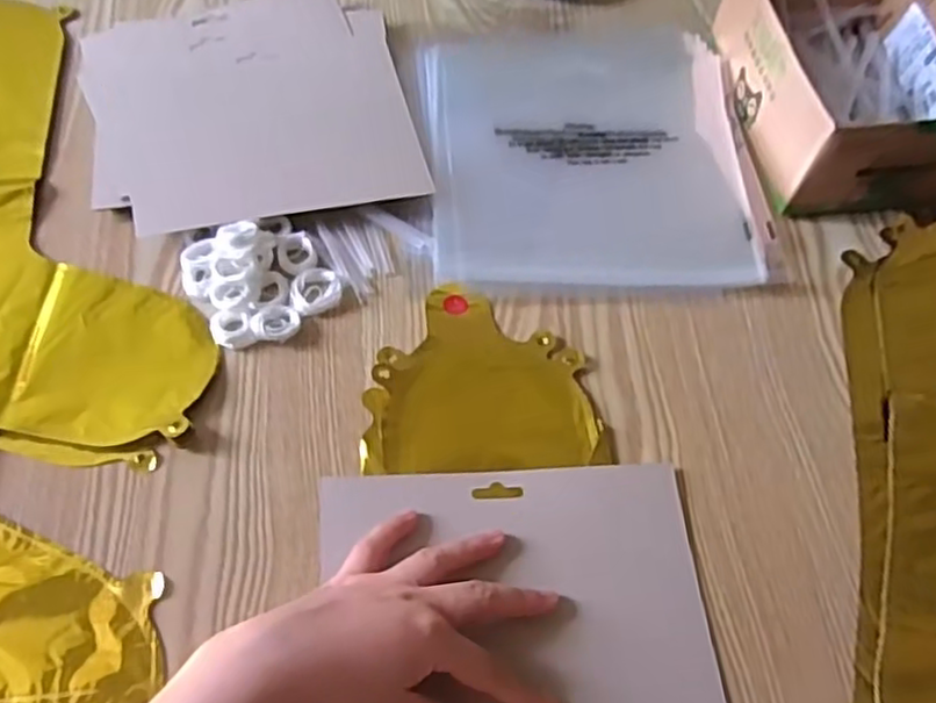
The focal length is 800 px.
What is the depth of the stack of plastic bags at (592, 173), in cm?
54.4
